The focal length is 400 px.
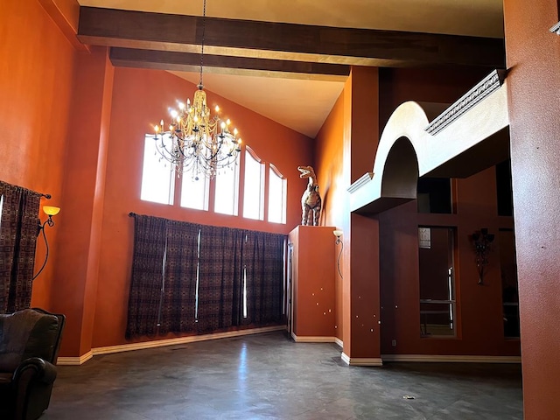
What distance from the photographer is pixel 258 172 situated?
9523mm

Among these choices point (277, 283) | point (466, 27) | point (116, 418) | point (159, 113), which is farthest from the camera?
point (277, 283)

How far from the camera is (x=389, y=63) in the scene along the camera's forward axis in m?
6.37

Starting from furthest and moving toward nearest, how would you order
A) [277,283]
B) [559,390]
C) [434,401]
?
[277,283] > [434,401] > [559,390]

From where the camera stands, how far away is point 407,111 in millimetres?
4133

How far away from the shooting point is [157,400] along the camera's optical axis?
14.1ft

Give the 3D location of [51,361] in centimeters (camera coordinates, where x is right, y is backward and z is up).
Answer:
(-217, -379, -144)

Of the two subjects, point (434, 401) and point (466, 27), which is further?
point (466, 27)

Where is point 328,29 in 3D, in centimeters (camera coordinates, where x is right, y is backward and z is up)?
(74, -612, 277)

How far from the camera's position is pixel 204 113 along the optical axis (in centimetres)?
461

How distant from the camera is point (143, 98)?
7.28 m

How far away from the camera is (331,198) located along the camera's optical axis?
339 inches

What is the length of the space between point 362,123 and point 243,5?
2547mm

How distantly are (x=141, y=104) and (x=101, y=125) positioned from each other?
3.99 feet

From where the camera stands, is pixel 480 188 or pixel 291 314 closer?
pixel 480 188

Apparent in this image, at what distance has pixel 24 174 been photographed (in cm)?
486

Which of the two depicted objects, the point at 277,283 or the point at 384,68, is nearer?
the point at 384,68

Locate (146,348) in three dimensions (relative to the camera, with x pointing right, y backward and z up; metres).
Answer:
(-2.31, -6.92, -2.40)

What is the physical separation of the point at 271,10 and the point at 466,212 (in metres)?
4.61

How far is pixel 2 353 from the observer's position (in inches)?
144

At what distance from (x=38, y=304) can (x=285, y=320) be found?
542 centimetres

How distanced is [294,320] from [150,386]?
394 cm

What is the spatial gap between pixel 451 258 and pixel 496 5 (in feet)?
13.0
